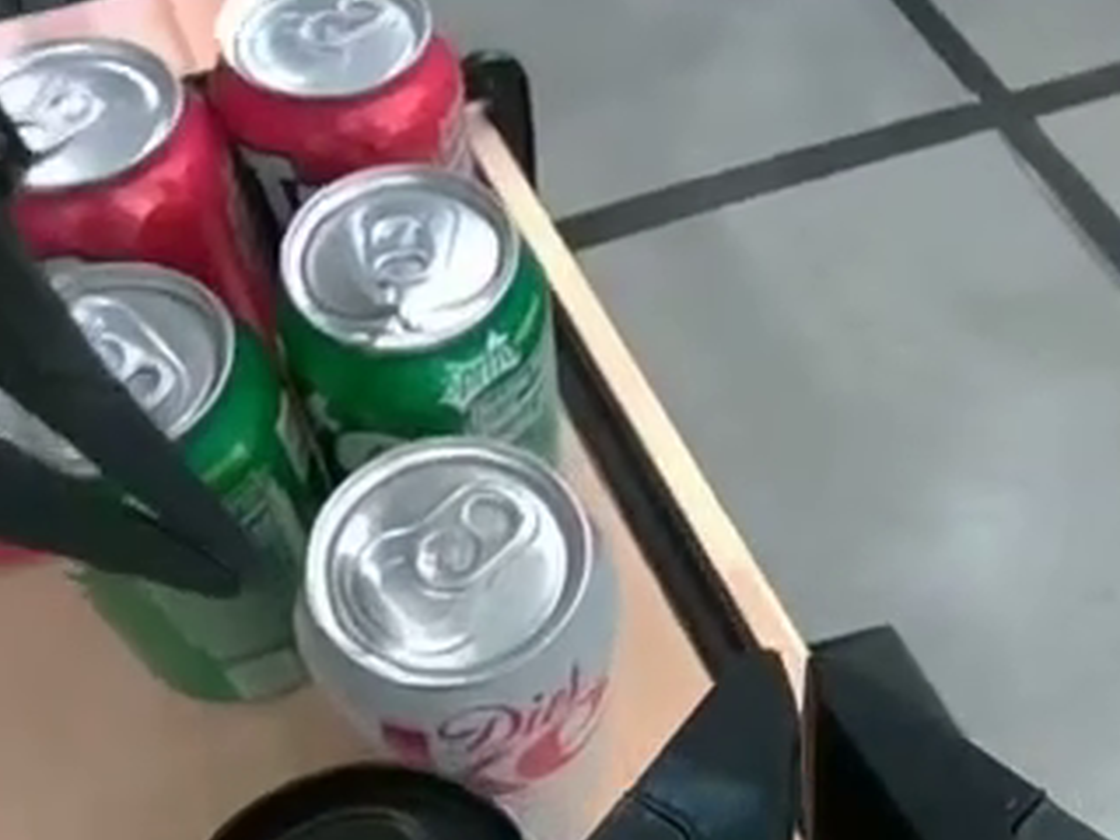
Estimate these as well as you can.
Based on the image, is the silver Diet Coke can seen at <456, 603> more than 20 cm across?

Nope

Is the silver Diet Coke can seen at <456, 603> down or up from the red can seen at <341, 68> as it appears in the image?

Down

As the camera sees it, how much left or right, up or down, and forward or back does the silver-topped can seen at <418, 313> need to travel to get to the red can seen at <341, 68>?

Left 3.1 cm, then up 7.1 cm, then forward 4.3 cm

